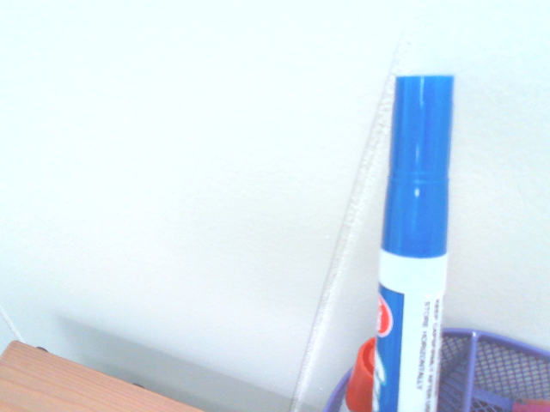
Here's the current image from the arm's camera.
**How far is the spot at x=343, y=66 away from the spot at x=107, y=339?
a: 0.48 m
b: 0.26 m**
b: 0.26 m

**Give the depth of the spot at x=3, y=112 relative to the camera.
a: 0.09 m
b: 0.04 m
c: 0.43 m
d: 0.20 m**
d: 0.20 m

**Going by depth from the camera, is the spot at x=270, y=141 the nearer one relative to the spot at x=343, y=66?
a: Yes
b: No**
b: No

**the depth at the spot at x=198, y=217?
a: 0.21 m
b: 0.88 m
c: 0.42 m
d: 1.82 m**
a: 0.21 m

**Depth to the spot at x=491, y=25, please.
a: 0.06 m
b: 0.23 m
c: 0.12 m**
c: 0.12 m

